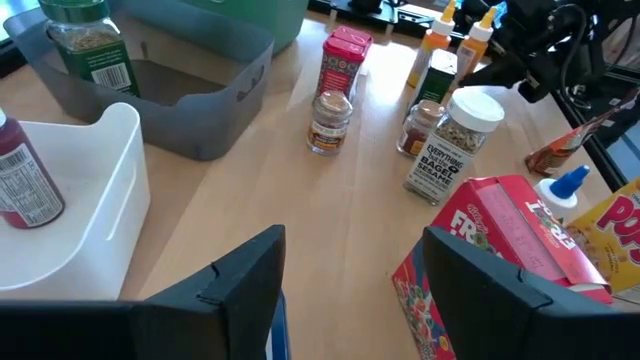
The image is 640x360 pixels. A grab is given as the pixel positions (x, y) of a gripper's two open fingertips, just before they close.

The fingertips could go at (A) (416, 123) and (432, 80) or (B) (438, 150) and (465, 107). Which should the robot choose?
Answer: B

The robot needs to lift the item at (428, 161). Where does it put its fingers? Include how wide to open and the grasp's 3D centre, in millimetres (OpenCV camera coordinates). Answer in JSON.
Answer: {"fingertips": [[427, 113], [495, 149]], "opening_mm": 66, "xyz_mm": [123, -46, 287]}

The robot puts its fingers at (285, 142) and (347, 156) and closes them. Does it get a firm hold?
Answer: No

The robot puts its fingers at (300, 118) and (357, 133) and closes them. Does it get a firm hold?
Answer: Yes

